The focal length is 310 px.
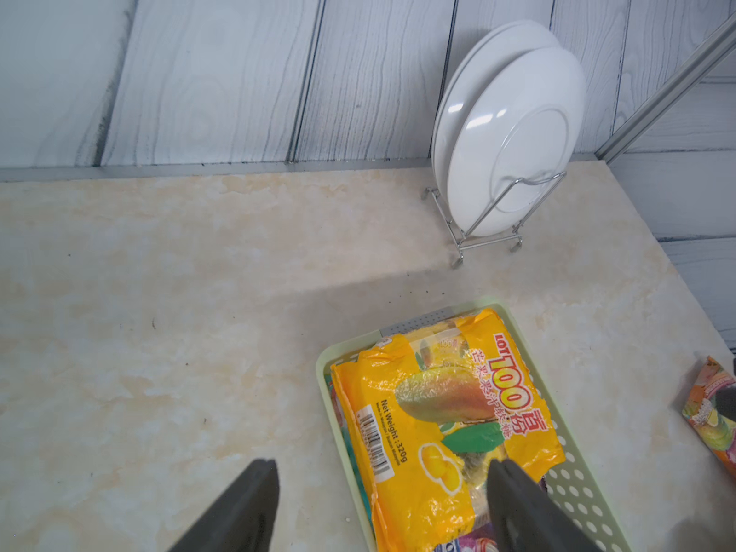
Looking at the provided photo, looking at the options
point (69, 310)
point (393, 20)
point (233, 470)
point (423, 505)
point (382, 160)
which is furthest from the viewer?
point (382, 160)

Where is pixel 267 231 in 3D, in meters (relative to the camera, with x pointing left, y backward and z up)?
(0.124, -0.389, 0.050)

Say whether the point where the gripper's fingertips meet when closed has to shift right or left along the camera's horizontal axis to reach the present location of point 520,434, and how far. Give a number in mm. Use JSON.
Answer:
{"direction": "right", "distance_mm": 117}

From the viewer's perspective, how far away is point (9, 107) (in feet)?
1.05

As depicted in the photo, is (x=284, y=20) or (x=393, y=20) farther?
(x=393, y=20)

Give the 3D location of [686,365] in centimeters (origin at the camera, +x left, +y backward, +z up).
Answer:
(-49.8, -46.5, -13.0)

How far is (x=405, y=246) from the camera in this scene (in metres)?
0.43

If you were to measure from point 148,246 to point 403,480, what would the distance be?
0.34 meters

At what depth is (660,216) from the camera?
1.967ft

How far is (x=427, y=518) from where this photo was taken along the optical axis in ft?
0.63

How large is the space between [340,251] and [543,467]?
11.56 inches

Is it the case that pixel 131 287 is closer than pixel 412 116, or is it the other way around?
pixel 131 287

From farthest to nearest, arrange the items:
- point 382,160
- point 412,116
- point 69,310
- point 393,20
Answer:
point 382,160
point 412,116
point 393,20
point 69,310

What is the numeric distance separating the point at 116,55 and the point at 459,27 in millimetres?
363

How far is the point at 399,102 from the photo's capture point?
0.44 meters

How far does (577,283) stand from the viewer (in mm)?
485

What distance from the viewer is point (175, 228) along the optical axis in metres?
0.36

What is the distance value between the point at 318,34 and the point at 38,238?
1.140 ft

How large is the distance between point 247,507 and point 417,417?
0.17m

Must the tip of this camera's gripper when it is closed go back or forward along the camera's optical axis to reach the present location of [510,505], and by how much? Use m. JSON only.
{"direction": "back", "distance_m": 0.020}

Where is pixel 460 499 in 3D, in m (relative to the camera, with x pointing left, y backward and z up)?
(-0.063, -0.202, -0.143)

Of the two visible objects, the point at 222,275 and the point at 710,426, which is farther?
the point at 710,426

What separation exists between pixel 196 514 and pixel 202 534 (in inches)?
10.28

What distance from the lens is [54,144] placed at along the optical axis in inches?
14.02

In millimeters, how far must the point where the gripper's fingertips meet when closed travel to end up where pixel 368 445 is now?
133

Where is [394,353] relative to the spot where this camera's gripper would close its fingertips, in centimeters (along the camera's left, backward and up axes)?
(-1.9, -14.7, -0.2)

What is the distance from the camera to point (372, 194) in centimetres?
45.8
